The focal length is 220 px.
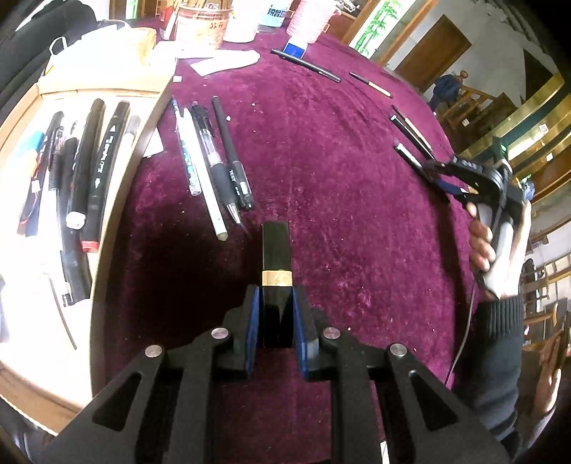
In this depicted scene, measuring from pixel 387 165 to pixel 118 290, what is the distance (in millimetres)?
332

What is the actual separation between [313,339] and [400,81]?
828 millimetres

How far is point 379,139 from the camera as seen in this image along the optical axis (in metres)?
0.290

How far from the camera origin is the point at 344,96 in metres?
0.304

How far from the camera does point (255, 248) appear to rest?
0.541ft

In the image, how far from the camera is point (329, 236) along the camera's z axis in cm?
19.2

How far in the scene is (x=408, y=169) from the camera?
0.292 m

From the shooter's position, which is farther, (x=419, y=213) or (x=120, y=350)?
(x=419, y=213)

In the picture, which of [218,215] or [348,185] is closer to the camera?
[218,215]

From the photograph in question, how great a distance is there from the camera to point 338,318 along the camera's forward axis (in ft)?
0.552

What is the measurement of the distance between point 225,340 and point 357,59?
2.303 ft

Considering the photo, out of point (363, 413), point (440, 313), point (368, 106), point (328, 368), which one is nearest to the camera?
point (363, 413)

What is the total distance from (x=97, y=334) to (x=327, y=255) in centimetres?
18.6

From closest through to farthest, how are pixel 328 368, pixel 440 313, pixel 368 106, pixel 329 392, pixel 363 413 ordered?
pixel 363 413
pixel 328 368
pixel 329 392
pixel 440 313
pixel 368 106

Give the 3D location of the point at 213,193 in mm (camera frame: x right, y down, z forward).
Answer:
(-47, -32, 162)

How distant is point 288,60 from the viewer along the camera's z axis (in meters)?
0.294

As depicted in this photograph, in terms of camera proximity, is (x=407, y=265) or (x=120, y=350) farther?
(x=407, y=265)

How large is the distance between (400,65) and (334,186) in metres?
4.883

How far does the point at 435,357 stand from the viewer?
19.1cm

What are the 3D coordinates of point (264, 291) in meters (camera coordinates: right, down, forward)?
(-0.006, 0.030, 0.114)

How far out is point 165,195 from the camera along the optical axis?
154mm

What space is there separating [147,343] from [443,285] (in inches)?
13.51

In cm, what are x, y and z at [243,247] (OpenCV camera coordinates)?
(-2.3, 1.0, 16.2)
